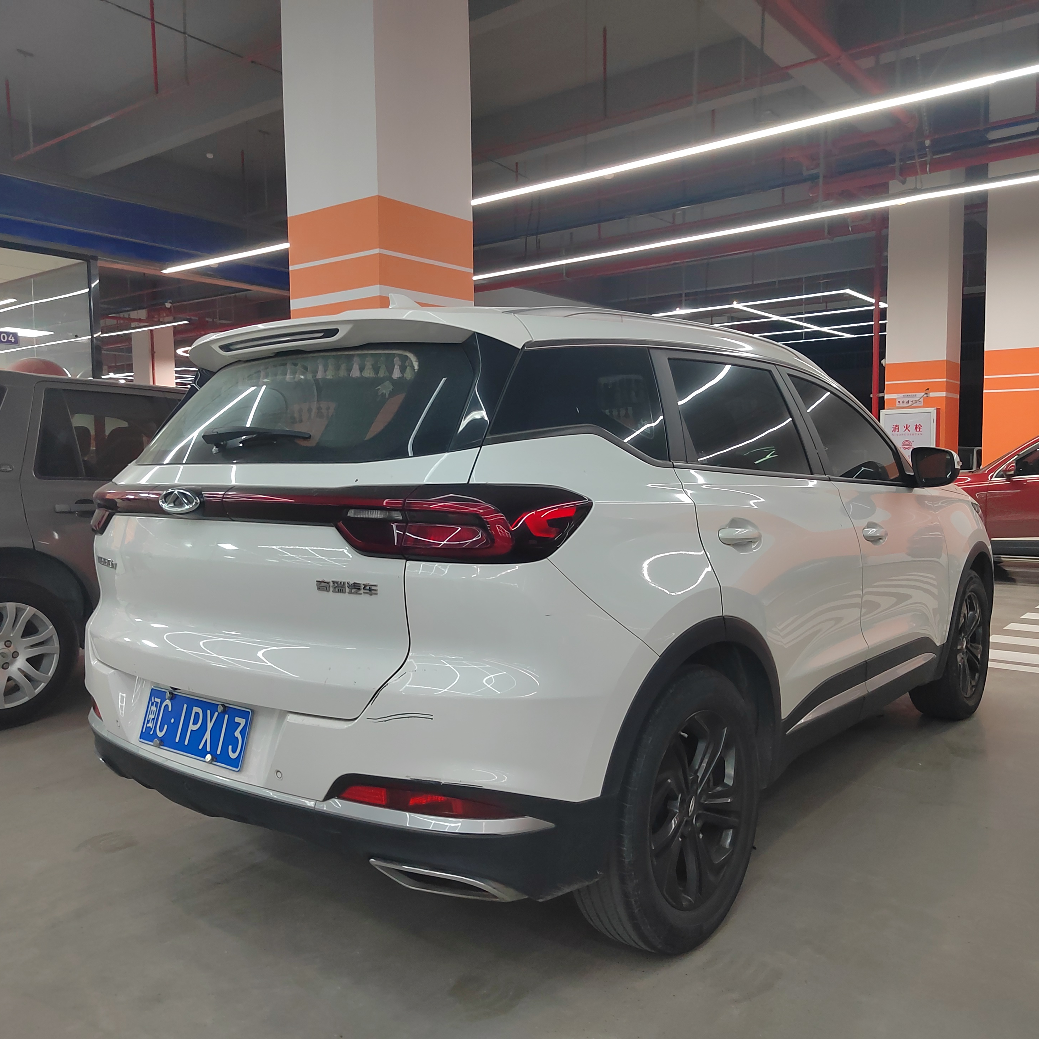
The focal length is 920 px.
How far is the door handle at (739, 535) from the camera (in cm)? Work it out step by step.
Edge pixels: (718, 529), (761, 537)
True span ≈ 11.6 cm
Span in pixels = √((761 − 718)² + (537 − 529)²) = 44 px
Distance = focal length × true span ÷ span in pixels = 920 × 11.6 ÷ 44 = 242.5 cm
